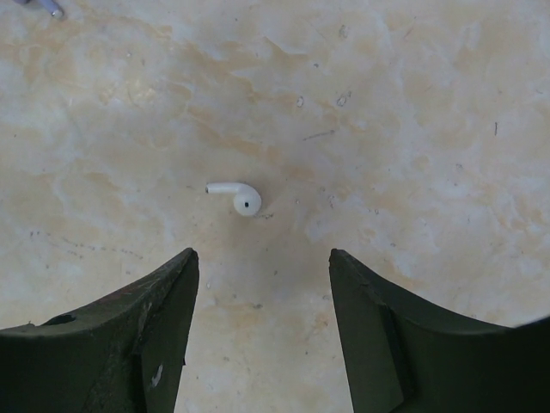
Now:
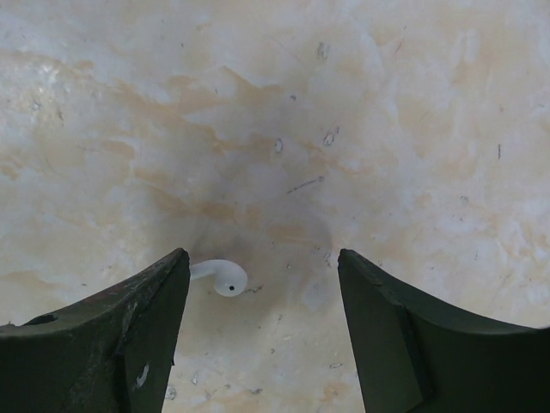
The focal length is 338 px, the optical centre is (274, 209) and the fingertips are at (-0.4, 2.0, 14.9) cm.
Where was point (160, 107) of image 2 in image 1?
[213, 63]
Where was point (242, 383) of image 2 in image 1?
[247, 296]
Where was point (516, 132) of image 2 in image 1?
[514, 114]
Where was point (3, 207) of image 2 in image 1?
[94, 124]
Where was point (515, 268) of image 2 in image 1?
[507, 238]
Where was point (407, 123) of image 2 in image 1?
[411, 95]
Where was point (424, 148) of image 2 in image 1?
[424, 117]
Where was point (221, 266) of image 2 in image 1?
[241, 189]
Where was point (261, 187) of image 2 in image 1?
[282, 132]
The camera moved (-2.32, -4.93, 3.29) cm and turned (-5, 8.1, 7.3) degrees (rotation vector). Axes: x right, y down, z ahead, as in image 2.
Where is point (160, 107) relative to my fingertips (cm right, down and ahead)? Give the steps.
Same point in image 1: (213, 63)
Lens distortion: small
Corrected for the turn = (213, 63) rotated by (5, -8.1, -7.3) degrees = (136, 33)
Parallax in y = 33 - 107 = -74 px
Pixels from centre = 33 - 209 = -176 px
Depth = (focal length * move down - pixels from centre * move ahead) / parallax = (338 * (-4.93) - (-176) * 3.29) / (-74) = (-1666.34 - (-579.04)) / (-74) = -1087.3 / (-74) = 14.7 cm
Right of the camera = (x - centre x) * depth / focal length = (160 - 274) * 14.7 / 338 = -5.0 cm
Down from the camera = (y - centre y) * depth / focal length = (107 - 209) * 14.7 / 338 = -4.4 cm
From the fingertips = (right, down, depth) - fingertips = (-5.0, -4.4, 14.7) - (-0.4, 2.0, 14.9) = (-4.6, -6.4, -0.2) cm
Between the fingers? no
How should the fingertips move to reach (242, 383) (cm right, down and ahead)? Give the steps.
Same point in image 1: (247, 296)
Lens distortion: small
Corrected for the turn = (247, 296) rotated by (5, -8.1, -7.3) degrees = (209, 272)
Parallax in y = 272 - 383 = -111 px
Pixels from centre = 272 - 209 = 63 px
Depth = (focal length * move down - pixels from centre * move ahead) / parallax = (338 * (-4.93) - 63 * 3.29) / (-111) = (-1666.34 - 207.27) / (-111) = -1873.61 / (-111) = 16.9 cm
Right of the camera = (x - centre x) * depth / focal length = (242 - 274) * 16.9 / 338 = -1.6 cm
Down from the camera = (y - centre y) * depth / focal length = (383 - 209) * 16.9 / 338 = 8.7 cm
From the fingertips = (right, down, depth) - fingertips = (-1.6, 8.7, 16.9) - (-0.4, 2.0, 14.9) = (-1.2, 6.7, 2.0) cm
Between the fingers? no
